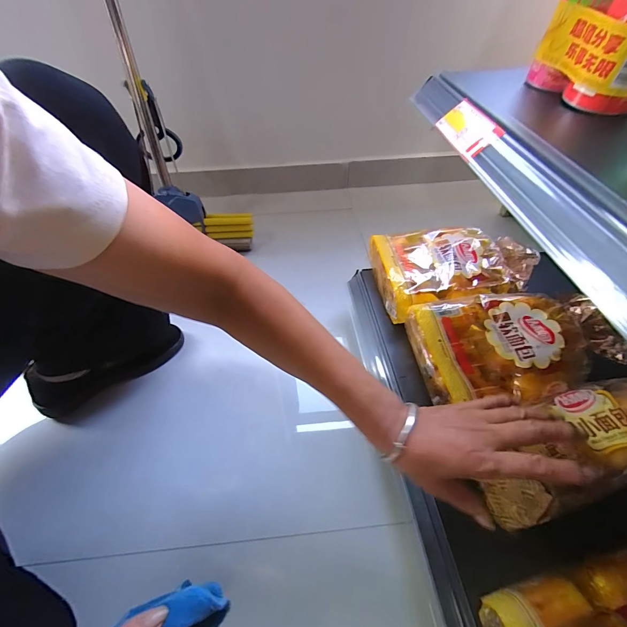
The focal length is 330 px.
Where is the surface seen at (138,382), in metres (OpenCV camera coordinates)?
(-0.330, 0.130, 0.622)

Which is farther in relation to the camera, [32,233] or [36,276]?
[36,276]

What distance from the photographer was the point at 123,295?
0.284m

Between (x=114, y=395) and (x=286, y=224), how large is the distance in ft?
1.956

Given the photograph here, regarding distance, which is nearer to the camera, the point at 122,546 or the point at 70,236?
the point at 70,236

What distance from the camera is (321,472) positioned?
53.6 centimetres

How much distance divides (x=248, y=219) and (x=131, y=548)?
66.2cm

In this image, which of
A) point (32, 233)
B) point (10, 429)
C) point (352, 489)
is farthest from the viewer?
point (10, 429)

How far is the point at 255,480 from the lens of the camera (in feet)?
1.760

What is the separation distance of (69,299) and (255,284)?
1.039ft

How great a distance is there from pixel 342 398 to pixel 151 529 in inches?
15.05

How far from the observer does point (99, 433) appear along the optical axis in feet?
1.860

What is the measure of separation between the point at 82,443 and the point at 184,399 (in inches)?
6.67

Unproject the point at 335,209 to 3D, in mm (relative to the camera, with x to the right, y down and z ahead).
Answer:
(66, -306, 978)

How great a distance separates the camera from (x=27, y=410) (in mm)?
747

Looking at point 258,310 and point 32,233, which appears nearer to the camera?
point 32,233

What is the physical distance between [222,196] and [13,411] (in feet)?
2.414

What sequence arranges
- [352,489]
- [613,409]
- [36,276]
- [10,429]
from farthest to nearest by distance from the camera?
[10,429], [352,489], [36,276], [613,409]

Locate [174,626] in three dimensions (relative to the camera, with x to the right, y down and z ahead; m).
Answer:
(-0.112, 0.251, 0.265)

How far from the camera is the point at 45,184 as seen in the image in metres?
0.192

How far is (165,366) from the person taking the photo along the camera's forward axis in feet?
2.107

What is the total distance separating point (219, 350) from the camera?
2.225 ft

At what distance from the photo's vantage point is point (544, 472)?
0.899 ft
